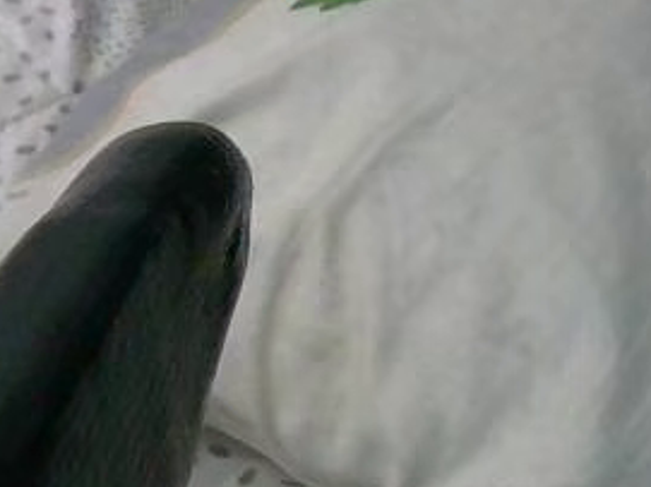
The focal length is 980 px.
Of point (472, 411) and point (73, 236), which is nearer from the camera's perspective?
point (73, 236)

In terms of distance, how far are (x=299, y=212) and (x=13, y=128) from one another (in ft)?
0.697

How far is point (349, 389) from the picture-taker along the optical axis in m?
0.325

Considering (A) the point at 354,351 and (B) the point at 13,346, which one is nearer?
(B) the point at 13,346

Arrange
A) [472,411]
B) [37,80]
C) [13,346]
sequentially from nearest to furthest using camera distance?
[13,346], [472,411], [37,80]

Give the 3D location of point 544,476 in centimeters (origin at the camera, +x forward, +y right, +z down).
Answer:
(29.8, 6.7, 7.1)

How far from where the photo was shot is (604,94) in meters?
0.341

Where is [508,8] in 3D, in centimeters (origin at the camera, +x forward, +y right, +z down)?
(35.8, 6.9, -8.8)

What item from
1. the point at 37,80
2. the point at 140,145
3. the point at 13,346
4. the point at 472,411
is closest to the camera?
the point at 13,346

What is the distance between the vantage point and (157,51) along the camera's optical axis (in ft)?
1.317

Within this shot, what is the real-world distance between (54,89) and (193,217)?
440 mm

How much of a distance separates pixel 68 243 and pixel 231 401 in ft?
0.912

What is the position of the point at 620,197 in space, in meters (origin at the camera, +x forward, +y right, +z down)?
(0.324, 0.101, -0.015)

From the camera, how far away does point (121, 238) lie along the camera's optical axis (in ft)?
0.259

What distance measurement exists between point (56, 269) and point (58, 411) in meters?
0.013

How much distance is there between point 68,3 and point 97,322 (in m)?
0.499

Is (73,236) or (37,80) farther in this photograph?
(37,80)

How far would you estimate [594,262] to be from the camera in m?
0.314

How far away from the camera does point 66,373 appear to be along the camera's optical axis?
0.068m

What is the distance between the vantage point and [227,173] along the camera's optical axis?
9.7 centimetres

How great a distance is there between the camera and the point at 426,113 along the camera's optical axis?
13.28 inches

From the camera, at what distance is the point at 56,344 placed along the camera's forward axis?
0.069 metres
